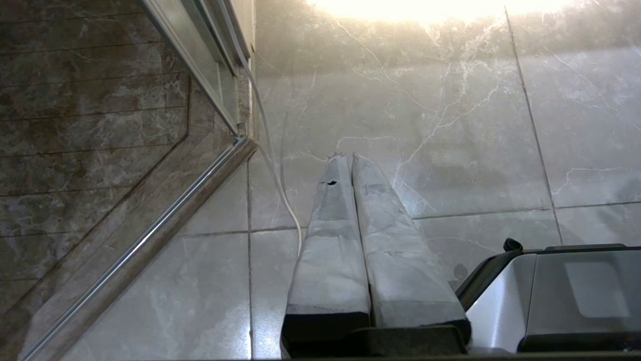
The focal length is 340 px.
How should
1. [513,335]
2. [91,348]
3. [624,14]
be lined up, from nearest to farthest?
[513,335] < [91,348] < [624,14]

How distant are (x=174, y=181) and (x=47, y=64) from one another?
0.396 meters

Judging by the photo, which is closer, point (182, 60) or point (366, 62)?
point (182, 60)

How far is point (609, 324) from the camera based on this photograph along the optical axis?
369 mm

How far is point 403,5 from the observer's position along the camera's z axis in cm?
76.2

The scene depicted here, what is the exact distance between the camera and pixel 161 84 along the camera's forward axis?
69.3cm

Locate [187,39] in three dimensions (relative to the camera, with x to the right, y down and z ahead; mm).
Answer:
(-166, -175, 422)

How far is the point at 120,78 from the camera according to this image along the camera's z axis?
697 millimetres

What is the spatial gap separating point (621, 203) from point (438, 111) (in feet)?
1.247

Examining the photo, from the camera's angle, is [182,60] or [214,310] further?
[214,310]

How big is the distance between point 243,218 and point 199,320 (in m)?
0.193

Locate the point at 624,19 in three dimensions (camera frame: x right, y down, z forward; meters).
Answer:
(0.661, -0.349, 0.744)

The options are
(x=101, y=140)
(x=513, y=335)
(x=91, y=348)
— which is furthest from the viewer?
(x=101, y=140)

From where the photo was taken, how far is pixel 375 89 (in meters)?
0.710

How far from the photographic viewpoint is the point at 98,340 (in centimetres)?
58.2

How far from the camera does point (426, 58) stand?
72.7cm

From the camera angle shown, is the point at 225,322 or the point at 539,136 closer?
the point at 225,322

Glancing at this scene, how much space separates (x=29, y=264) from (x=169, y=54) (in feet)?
1.512

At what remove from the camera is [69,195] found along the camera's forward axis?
2.069 feet

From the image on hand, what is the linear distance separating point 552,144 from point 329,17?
536 millimetres

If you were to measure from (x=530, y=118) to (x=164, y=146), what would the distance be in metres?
0.733

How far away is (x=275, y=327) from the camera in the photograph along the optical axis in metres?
0.590

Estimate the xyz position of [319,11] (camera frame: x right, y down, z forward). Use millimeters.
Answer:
(-2, -377, 762)
